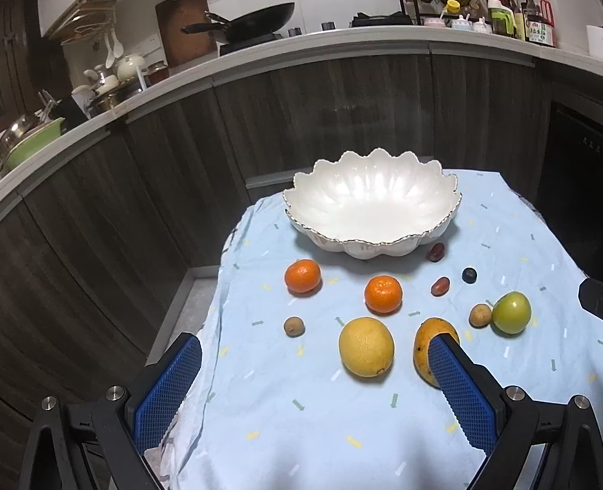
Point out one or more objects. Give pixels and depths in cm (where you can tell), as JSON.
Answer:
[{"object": "white scalloped bowl", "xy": [372, 209], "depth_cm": 47.8}, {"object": "green apple", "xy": [511, 312], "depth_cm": 22.4}, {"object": "wok", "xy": [246, 26], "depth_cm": 68.6}, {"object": "dark berry", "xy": [470, 275], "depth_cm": 31.1}, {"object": "mango", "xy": [426, 347]}, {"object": "cloth", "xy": [318, 422], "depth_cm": 22.5}]

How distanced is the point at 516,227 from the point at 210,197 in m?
0.859

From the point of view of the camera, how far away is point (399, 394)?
0.229 m

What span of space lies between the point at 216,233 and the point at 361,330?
0.839 metres

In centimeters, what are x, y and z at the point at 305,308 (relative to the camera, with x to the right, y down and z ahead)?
(0.5, 8.0, 34.3)

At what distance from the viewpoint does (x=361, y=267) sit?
1.238 ft

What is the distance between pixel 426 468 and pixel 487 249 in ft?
1.030

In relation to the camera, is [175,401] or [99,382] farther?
[99,382]

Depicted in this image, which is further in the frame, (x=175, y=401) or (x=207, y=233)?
(x=207, y=233)

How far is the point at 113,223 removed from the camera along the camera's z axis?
0.718 metres

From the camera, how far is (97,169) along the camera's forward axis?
0.644m

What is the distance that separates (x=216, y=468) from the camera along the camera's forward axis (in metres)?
0.197

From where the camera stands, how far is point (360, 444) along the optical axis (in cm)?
19.9

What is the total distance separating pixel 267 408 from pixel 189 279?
3.238 feet

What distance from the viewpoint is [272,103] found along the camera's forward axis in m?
0.679

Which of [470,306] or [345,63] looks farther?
[345,63]

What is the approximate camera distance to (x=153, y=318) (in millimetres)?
858

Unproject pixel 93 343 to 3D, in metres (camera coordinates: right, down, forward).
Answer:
(-0.582, 0.263, 0.569)
